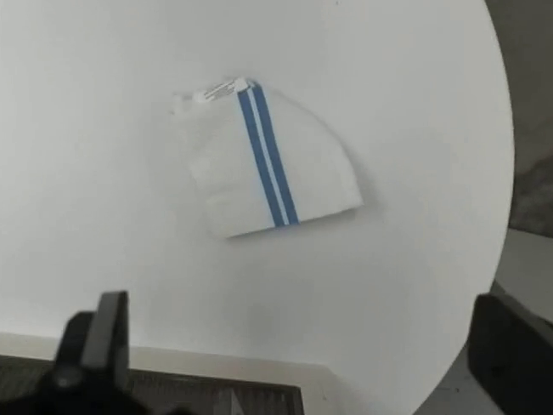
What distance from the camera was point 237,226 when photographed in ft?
2.181

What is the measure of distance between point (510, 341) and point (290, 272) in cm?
56.4

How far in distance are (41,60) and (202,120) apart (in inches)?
7.05

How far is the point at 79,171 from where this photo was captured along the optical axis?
66.6cm

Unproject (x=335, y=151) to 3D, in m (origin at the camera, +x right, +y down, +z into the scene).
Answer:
(0.056, -0.054, 0.633)

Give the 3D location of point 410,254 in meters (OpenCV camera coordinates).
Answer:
(0.142, 0.052, 0.703)

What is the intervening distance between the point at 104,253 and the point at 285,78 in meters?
0.280

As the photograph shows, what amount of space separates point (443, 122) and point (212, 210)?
245mm

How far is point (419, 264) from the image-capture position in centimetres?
70.5

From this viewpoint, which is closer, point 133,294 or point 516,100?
point 133,294

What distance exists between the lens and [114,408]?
0.339 feet

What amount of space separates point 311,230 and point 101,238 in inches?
9.30

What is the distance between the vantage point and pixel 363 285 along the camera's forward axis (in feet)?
2.347

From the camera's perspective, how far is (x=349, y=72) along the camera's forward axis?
636 millimetres

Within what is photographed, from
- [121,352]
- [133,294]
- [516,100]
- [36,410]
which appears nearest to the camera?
[36,410]

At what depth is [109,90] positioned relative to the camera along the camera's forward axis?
63.8 centimetres

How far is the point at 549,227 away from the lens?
5.128 ft

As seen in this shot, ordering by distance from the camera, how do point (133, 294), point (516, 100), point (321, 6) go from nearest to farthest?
point (321, 6) < point (133, 294) < point (516, 100)

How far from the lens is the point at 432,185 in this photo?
674 mm

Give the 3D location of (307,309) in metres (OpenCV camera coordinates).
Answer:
(0.035, 0.117, 0.726)

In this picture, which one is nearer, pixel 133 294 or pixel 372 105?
pixel 372 105

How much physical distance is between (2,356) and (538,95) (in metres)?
1.233
